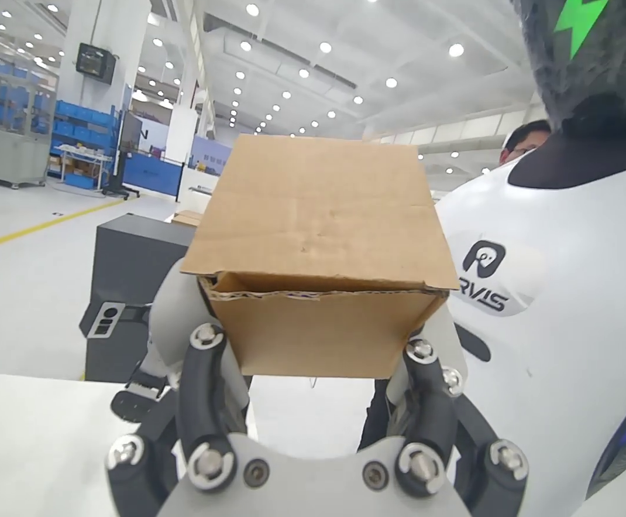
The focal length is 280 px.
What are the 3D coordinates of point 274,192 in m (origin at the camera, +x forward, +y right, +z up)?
(0.100, -0.013, 0.023)

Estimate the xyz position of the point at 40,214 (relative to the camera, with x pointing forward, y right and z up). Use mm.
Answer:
(3476, -3540, 580)

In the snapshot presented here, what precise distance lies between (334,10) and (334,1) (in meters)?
0.187

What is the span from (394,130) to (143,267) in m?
8.675

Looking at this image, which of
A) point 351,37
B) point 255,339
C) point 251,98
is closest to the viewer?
point 255,339

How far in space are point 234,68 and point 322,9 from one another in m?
3.158

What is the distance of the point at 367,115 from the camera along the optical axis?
8341 mm

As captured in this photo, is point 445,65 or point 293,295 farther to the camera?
point 445,65

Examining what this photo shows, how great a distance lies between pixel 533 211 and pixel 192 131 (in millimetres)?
8230

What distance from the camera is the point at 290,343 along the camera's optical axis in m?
0.105

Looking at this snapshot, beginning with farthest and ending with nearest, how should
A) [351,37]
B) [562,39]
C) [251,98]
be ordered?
1. [251,98]
2. [351,37]
3. [562,39]

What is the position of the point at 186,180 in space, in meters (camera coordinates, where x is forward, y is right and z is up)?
(7.013, -3.132, 1.931)

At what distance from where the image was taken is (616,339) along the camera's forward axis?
15.8cm

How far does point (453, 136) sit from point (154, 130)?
754.2cm

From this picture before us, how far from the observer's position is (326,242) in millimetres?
86

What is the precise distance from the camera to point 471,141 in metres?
6.978

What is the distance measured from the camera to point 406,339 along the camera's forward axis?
10.3 cm

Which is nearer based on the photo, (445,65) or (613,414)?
(613,414)

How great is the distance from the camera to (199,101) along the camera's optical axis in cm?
748.4

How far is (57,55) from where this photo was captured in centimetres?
557.1

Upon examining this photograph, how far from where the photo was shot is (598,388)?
16.5cm

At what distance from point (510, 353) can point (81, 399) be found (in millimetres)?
783

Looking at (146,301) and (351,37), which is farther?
(351,37)
